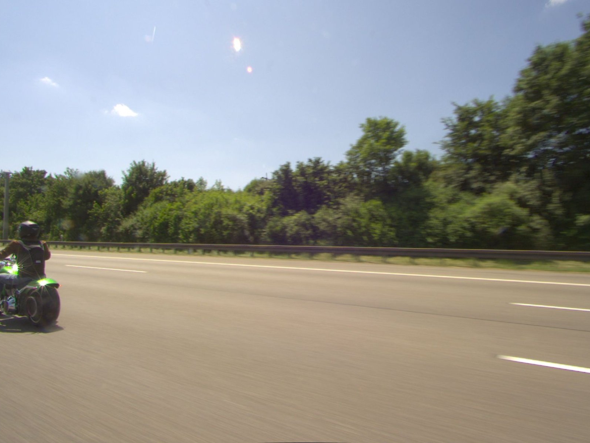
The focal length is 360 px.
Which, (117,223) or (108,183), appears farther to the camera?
(108,183)

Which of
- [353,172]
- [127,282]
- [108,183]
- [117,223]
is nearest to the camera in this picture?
[127,282]

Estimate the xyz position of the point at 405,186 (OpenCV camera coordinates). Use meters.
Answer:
(7.96, -2.36, 25.85)

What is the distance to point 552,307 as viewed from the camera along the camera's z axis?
7.00 metres

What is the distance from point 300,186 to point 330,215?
4482mm

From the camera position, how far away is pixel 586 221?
1694 cm

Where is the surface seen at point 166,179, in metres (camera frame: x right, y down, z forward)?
(-15.03, -4.70, 42.74)

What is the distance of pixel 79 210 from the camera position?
41.2 m

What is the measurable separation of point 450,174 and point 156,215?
86.3 feet

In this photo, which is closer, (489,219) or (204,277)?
(204,277)

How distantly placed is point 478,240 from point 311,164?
14405 millimetres

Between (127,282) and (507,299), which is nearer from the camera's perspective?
(507,299)

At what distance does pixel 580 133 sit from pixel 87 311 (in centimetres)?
2434

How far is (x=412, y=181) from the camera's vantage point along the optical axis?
86.2 ft

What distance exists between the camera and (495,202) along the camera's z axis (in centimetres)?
1910

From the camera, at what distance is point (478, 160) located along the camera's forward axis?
1007 inches

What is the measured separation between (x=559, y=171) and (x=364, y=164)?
40.3 feet

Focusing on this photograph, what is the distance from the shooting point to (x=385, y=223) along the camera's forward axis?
2367 cm

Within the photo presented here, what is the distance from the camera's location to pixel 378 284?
1015 centimetres

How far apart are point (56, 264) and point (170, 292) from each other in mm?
3791

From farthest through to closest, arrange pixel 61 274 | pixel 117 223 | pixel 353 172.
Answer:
pixel 117 223 > pixel 353 172 > pixel 61 274

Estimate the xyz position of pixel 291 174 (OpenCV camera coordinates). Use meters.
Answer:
(-0.27, -3.56, 28.67)

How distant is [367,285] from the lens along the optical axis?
9902 mm
